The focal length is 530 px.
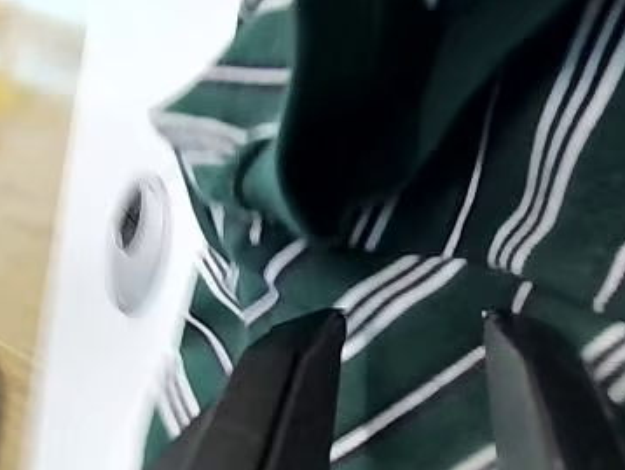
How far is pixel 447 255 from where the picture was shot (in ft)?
0.358

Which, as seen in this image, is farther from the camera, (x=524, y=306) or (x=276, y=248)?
(x=276, y=248)

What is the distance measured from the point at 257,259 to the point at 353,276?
3.6 cm

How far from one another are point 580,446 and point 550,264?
3.8cm

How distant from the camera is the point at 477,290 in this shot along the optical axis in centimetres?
9.7

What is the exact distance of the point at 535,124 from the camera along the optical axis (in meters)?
0.099

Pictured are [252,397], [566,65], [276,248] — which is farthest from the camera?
[276,248]

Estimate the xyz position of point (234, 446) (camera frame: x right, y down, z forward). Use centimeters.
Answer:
(-0.9, 2.5, 6.4)

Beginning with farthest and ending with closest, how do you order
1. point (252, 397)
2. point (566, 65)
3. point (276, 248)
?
point (276, 248) → point (566, 65) → point (252, 397)

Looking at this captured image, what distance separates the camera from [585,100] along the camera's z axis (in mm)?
92

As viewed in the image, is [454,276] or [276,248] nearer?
[454,276]

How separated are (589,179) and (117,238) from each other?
0.751 ft

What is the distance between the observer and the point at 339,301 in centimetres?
12.8

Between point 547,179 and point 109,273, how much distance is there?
0.226 meters

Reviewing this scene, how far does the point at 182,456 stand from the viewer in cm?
6.4

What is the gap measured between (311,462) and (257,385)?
1.4cm

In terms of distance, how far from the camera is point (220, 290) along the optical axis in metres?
0.173

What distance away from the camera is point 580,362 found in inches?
2.73

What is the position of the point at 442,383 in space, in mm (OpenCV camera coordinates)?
(26, 30, 102)

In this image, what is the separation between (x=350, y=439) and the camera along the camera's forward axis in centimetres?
11.6

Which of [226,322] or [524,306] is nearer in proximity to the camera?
[524,306]

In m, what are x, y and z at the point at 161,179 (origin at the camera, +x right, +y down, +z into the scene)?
(-0.063, -0.023, 0.240)
